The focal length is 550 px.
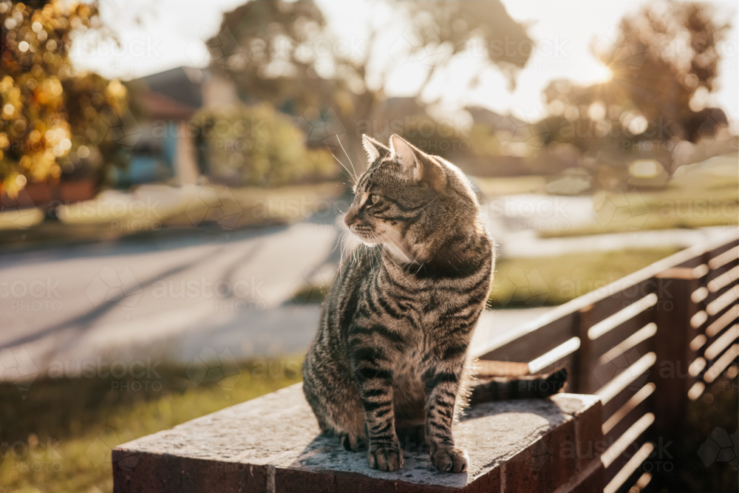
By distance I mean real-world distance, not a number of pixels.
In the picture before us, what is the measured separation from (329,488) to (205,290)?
8.35 meters

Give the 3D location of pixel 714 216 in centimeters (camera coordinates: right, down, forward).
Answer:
(939, -80, 1500)

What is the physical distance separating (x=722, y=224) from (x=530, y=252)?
233 inches

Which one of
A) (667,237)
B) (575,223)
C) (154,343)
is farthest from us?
(575,223)

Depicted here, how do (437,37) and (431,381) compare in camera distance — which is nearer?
(431,381)

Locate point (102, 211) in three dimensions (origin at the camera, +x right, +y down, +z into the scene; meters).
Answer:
(-8.87, -1.18, 18.33)

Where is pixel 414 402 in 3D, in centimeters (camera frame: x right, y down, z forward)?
(17, 59, 208)

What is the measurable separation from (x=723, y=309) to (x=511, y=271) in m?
4.04

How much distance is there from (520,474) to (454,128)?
19127mm

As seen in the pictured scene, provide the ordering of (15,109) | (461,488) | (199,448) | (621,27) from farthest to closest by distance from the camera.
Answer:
(621,27) → (15,109) → (199,448) → (461,488)

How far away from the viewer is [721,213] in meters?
14.1

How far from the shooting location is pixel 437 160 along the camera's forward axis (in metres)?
2.03

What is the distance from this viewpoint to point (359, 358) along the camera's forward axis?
6.14 feet

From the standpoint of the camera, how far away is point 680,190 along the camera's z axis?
42.8 ft

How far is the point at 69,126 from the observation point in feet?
15.8

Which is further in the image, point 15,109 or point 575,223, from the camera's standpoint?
point 575,223

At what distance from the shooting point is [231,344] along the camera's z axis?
648cm

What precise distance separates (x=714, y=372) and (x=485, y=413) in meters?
4.14

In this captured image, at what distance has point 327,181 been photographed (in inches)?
1100

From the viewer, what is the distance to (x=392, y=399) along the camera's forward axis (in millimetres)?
1926

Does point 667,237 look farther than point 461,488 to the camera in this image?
Yes

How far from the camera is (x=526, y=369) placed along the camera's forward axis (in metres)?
2.57

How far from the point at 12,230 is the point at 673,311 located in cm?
1567
